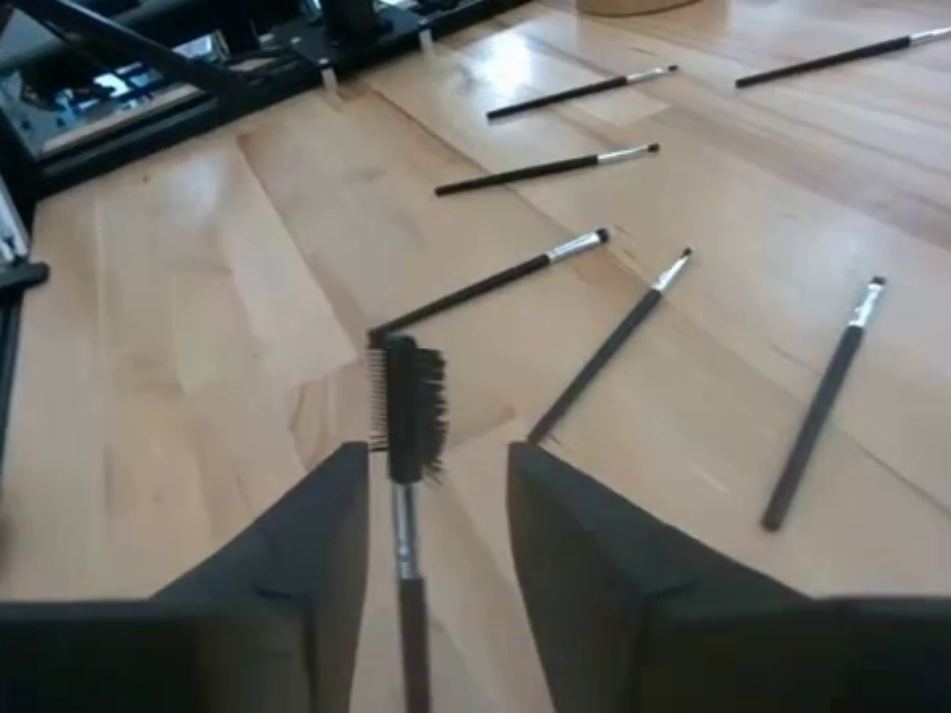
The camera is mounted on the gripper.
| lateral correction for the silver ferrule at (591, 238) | Right. |
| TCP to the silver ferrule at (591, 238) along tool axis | 10.1 inches. |
